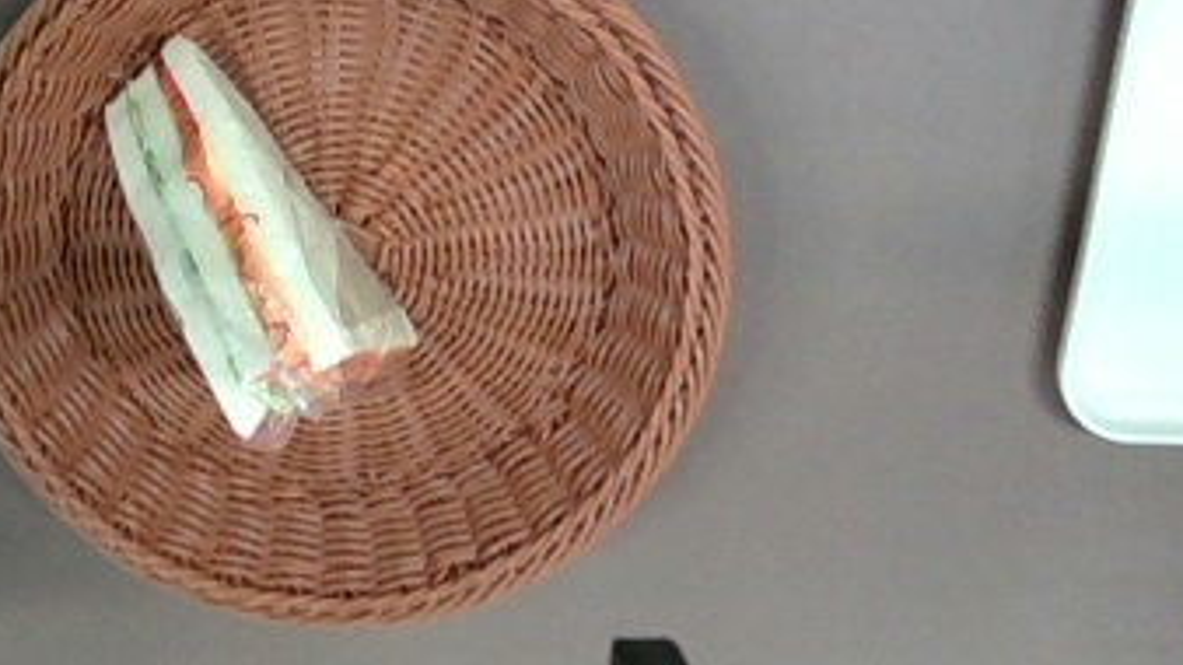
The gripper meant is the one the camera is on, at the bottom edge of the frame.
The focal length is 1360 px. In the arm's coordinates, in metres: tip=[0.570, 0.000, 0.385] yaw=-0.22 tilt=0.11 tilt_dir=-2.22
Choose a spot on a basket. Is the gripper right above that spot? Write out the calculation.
Basket: at (463, 89)
Spot straight below the gripper: (396, 96)
Error right in the image ≈ 0.025 m
Error up in the image ≈ 0.003 m
Image right, in the arm's axes = (cos(yaw), sin(yaw)) = (cos(-0.22), sin(-0.22)) = (0.976, -0.218)
Image up, in the arm's axes = (-sin(yaw), cos(yaw)) = (0.218, 0.976)
Move = error right × image right + error up × image up = 0.025 × (0.976, -0.218) + 0.003 × (0.218, 0.976) = (0.025, -0.003) m
Target = tip + move = (0.570, 0.000) + (0.025, -0.003) = (0.595, -0.003) m
Distance to move = √(0.025² + (-0.003)²) = 0.025 m
Lined up (within 0.02 m)? 0.025 ≥ 0.02, so no
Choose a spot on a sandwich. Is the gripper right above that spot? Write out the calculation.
Sandwich: at (285, 313)
Spot straight below the gripper: (396, 96)
Error right in the image ≈ -0.033 m
Error up in the image ≈ -0.054 m
Image right, in the arm's axes = (cos(yaw), sin(yaw)) = (cos(-0.22), sin(-0.22)) = (0.976, -0.218)
Image up, in the arm's axes = (-sin(yaw), cos(yaw)) = (0.218, 0.976)
Move = error right × image right + error up × image up = -0.033 × (0.976, -0.218) + (-0.054) × (0.218, 0.976) = (-0.044, -0.046) m
Target = tip + move = (0.570, 0.000) + (-0.044, -0.046) = (0.526, -0.046) m
Distance to move = √((-0.044)² + (-0.046)²) = 0.064 m
Lined up (within 0.02 m)? 0.064 ≥ 0.02, so no
